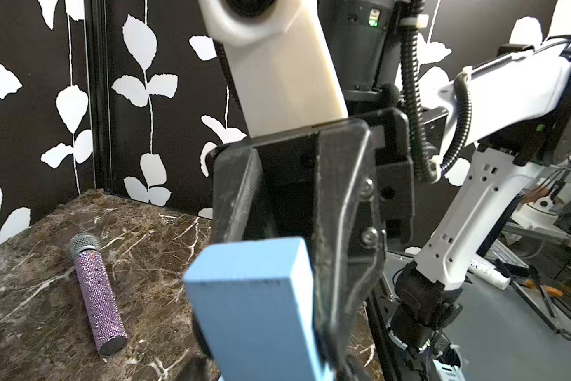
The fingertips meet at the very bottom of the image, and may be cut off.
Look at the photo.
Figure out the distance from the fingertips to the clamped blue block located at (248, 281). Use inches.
1.9 inches
